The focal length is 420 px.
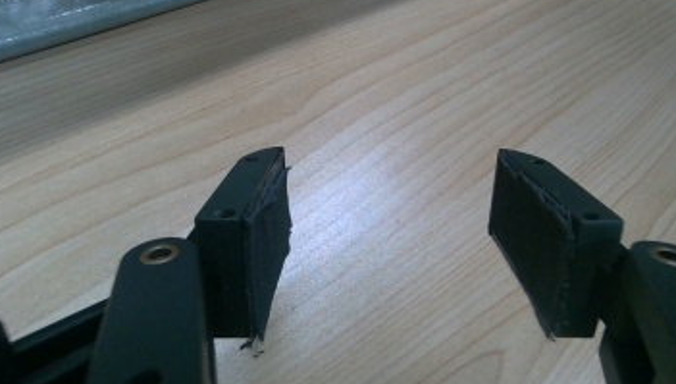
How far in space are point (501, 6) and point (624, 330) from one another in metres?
0.22

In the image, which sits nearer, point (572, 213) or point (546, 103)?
point (572, 213)

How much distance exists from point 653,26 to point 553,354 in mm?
241

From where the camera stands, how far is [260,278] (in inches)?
3.53

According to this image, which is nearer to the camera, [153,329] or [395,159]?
[153,329]

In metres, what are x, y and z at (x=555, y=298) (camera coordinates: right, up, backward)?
(0.042, -0.020, -0.078)

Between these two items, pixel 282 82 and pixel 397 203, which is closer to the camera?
pixel 397 203

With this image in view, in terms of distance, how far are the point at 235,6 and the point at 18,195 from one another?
0.12 m

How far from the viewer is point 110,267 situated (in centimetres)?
13.8

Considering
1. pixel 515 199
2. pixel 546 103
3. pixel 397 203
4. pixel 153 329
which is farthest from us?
pixel 546 103

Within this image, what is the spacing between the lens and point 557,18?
244 millimetres

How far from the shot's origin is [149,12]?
0.19 meters

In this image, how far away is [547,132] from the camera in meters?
0.20

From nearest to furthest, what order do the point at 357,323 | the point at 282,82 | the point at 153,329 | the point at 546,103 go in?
1. the point at 153,329
2. the point at 357,323
3. the point at 282,82
4. the point at 546,103

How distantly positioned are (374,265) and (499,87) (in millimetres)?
119

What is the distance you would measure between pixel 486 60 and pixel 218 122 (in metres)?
0.14

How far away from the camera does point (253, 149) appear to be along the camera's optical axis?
0.17 meters

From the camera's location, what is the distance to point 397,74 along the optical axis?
0.655 feet

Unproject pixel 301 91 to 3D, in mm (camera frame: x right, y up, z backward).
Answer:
(-16, 44, -185)

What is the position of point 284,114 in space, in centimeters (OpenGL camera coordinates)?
(-2.2, 3.2, -17.7)

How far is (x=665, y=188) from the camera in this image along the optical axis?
193mm

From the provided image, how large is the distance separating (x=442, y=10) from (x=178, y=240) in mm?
204

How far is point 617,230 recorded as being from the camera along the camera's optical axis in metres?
0.07
